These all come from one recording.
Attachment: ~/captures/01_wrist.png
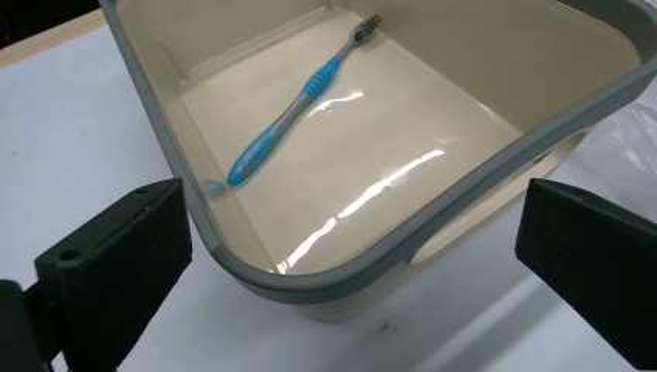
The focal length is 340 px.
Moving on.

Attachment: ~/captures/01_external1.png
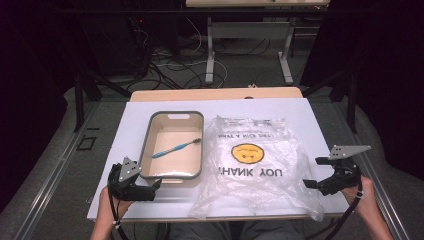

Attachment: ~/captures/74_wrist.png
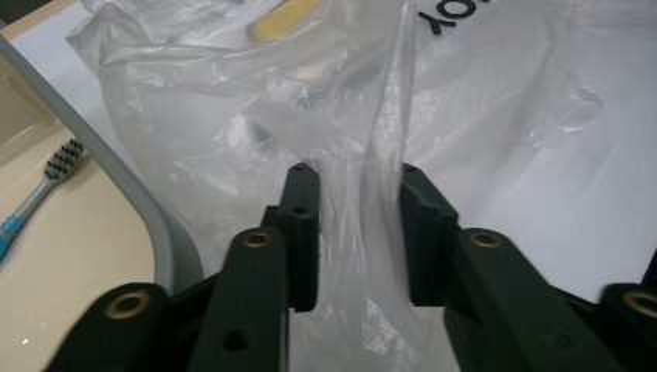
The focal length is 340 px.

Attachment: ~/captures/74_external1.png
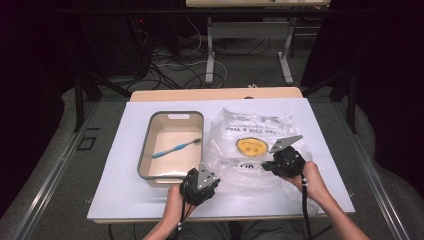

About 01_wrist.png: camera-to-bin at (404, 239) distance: 94 millimeters
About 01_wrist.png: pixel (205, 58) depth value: 290 millimeters
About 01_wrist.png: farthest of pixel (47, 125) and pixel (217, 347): pixel (47, 125)
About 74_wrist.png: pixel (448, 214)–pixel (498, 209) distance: 97 millimeters
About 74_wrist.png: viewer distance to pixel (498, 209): 160 millimeters
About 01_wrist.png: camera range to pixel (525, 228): 90 millimeters
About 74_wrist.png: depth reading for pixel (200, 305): 62 millimeters
